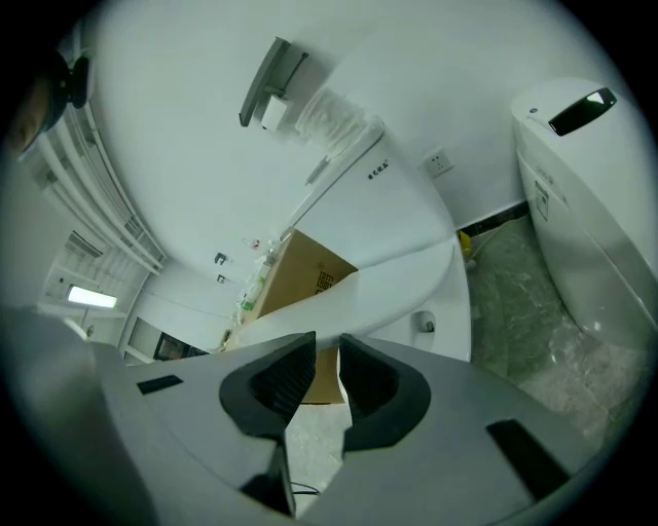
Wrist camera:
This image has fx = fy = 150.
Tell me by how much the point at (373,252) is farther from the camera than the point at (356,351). 0.374 m, approximately.
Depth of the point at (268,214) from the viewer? Roughly 0.855 m.
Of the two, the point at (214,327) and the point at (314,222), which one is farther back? Farther: the point at (214,327)
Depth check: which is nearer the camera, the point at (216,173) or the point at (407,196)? I'd say the point at (407,196).
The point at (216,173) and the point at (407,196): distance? About 0.894 m, straight-line.
